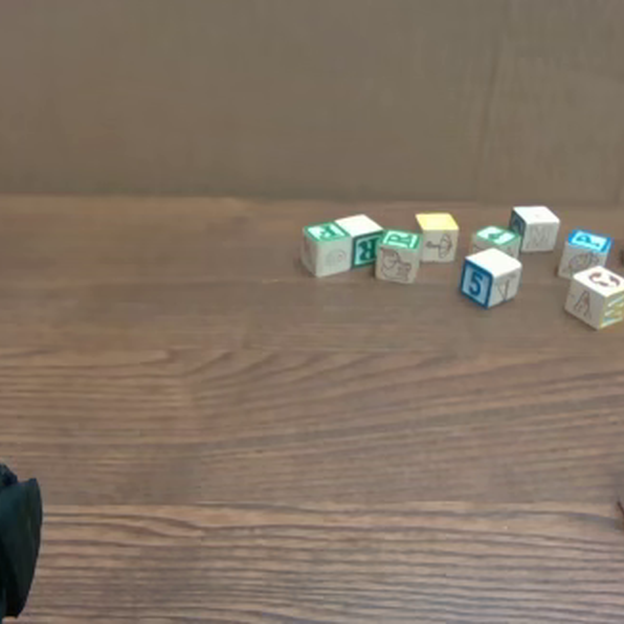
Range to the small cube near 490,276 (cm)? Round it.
Approximately 45 centimetres.
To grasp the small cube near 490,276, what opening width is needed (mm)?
roughly 44 millimetres
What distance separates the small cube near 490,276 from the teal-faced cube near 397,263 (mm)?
I get 73 millimetres.
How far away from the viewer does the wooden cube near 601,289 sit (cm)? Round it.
Looks like 43 centimetres.
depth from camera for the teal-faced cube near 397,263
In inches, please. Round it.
Close to 19 inches.
